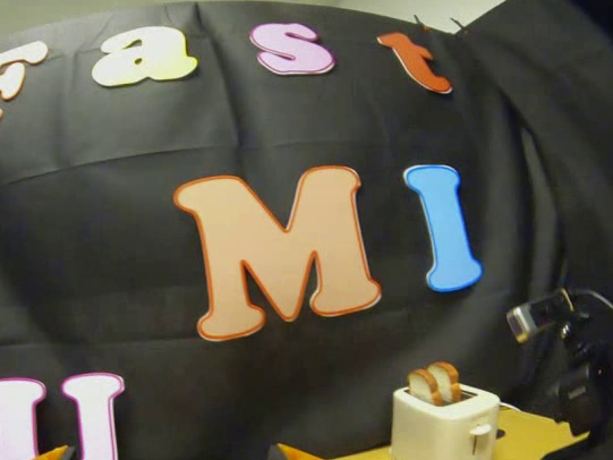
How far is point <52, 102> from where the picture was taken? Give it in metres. 0.63 metres
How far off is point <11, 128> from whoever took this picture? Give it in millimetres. 575 millimetres
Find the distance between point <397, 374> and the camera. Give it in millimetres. 653 millimetres
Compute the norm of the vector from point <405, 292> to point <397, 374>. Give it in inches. 7 inches
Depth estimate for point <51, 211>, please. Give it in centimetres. 53 centimetres
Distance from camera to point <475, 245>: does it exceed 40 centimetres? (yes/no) yes
